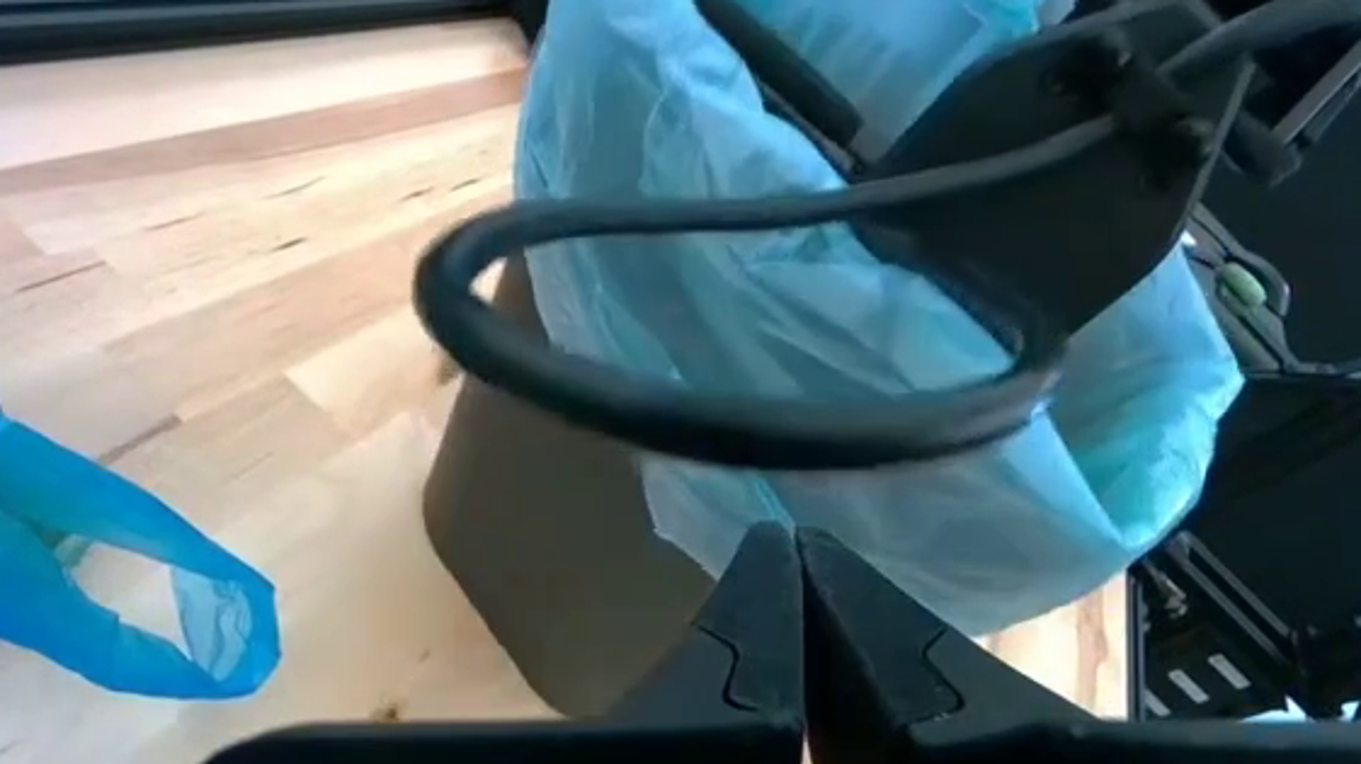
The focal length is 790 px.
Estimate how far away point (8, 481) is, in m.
0.186
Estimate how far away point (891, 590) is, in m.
0.083
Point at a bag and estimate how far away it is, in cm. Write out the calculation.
Pixel: (32, 495)
Edge pixels: (43, 654), (131, 486)
Apparent size = √((131 - 43)² + (654 - 486)²) = 190 px
Real size ≈ 4.8 cm
Distance = focal length × real size / apparent size = 790 × 4.8 / 190 = 20.0 cm
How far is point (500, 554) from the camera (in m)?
0.309
